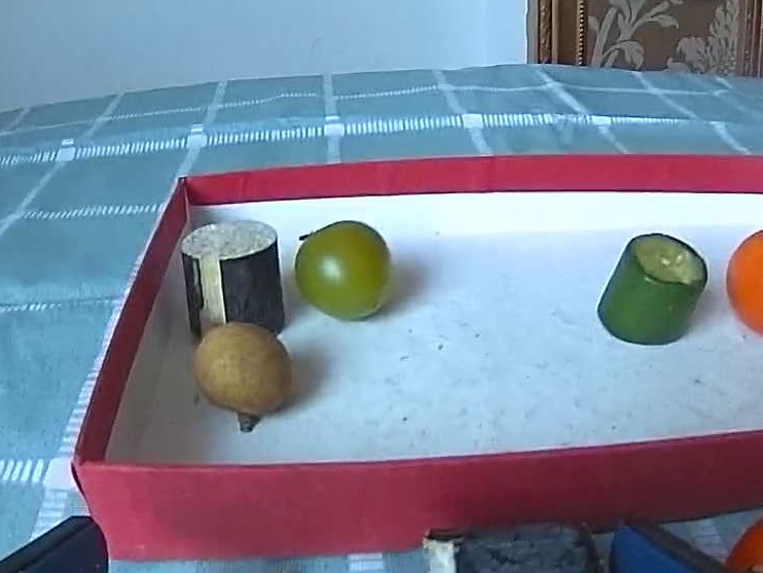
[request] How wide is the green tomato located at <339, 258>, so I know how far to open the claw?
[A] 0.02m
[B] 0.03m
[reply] B
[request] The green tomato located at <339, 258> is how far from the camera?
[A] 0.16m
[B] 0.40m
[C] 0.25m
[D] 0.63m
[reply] C
